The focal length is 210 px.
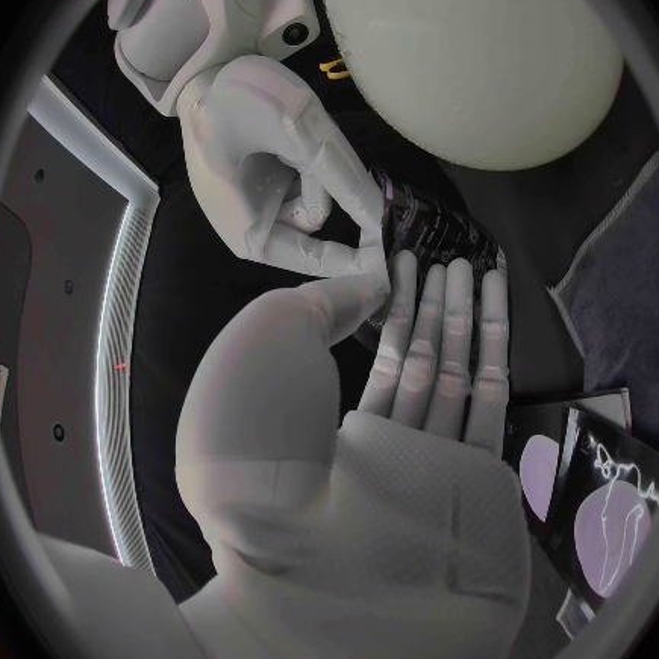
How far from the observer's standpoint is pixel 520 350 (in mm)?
183

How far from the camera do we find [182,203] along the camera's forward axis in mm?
849

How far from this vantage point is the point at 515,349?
0.192 m

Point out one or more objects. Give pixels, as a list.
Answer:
- packet [437,224]

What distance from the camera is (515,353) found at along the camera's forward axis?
192mm

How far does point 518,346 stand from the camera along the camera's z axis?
0.185 m

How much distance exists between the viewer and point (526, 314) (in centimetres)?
16.5

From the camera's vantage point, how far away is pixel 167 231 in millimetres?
842

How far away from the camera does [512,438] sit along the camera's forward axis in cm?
18.4

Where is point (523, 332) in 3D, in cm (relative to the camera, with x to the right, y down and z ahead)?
(22.5, 0.6, 17.4)
